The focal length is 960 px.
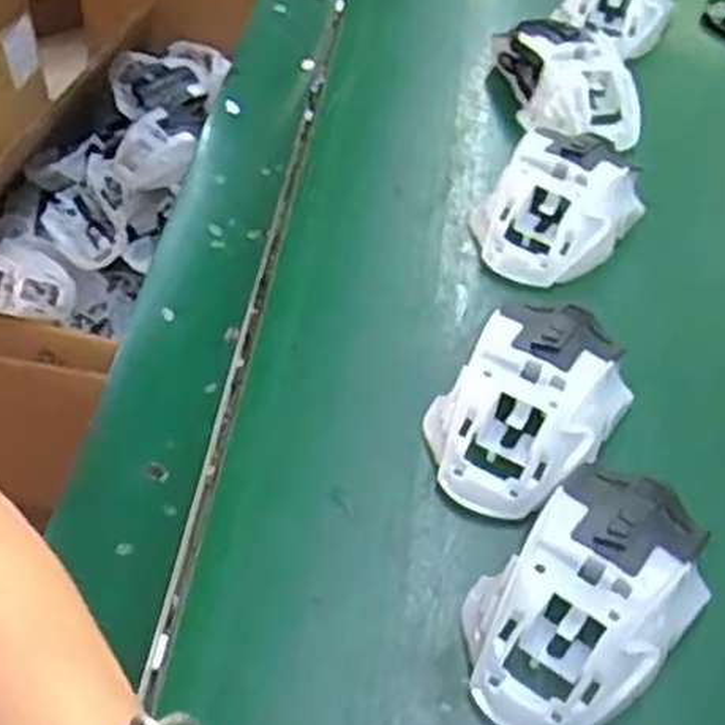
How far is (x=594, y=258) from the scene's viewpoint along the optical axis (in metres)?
0.470

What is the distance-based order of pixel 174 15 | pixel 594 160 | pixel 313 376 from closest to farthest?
pixel 313 376, pixel 594 160, pixel 174 15

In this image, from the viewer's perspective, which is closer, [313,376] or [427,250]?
[313,376]

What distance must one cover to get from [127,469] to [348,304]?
0.460 ft

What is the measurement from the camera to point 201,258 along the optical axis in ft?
1.526

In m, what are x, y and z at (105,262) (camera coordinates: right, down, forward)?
(-0.246, -0.093, 0.938)

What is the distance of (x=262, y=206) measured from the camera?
0.495 meters

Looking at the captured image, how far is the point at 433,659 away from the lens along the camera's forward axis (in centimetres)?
32.5

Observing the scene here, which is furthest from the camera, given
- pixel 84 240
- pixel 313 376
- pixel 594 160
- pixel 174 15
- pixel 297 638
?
pixel 174 15

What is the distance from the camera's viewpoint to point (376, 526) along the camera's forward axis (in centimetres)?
36.4

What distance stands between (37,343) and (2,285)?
6.0cm

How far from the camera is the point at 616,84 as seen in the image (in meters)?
0.542

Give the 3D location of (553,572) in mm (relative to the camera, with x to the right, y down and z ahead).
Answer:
(65, 71, 317)

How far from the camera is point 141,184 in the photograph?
3.175ft

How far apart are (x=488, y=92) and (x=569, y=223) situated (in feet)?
0.521

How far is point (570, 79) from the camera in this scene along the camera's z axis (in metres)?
0.548

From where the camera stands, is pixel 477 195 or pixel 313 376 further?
pixel 477 195

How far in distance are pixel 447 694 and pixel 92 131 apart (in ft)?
2.969

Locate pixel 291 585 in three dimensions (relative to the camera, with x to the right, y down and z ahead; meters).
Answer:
(-0.027, 0.084, 0.355)

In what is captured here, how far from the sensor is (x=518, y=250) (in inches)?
18.32

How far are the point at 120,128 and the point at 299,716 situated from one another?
871 mm

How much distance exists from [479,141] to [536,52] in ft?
0.203

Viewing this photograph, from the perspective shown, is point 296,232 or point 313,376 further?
point 296,232
